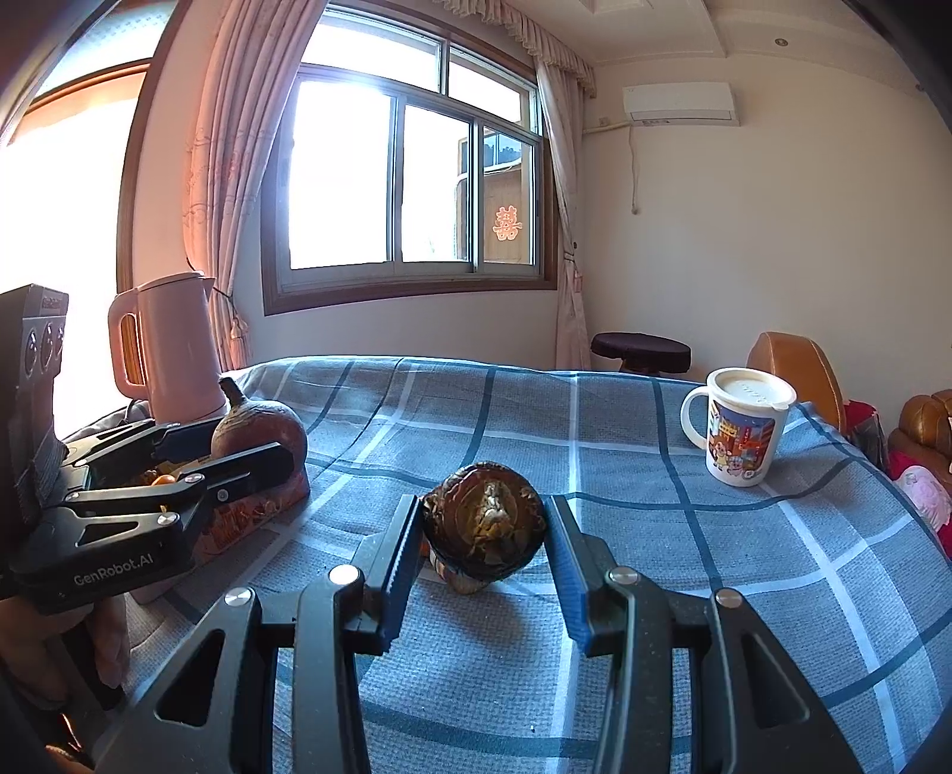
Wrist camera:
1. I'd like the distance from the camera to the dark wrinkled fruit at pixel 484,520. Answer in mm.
104 millimeters
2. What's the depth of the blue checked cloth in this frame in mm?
141 millimeters
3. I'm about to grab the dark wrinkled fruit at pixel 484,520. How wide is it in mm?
38 millimeters
